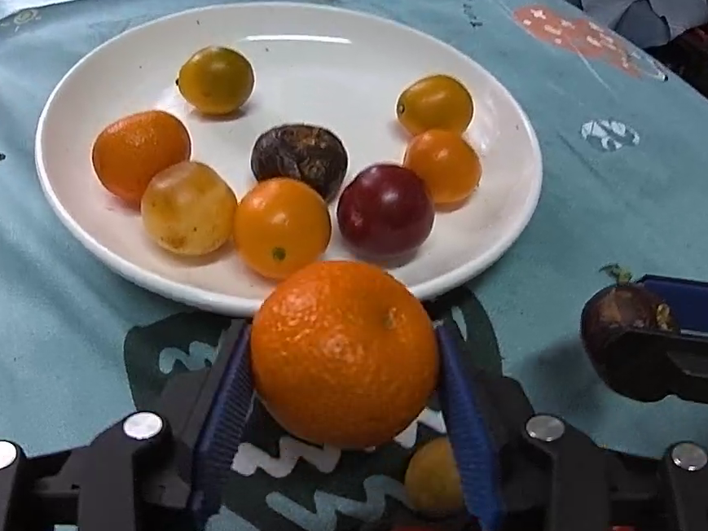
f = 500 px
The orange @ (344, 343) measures 4.2 cm across.
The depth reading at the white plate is 32.8 cm.
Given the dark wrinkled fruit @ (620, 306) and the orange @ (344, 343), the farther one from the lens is the dark wrinkled fruit.
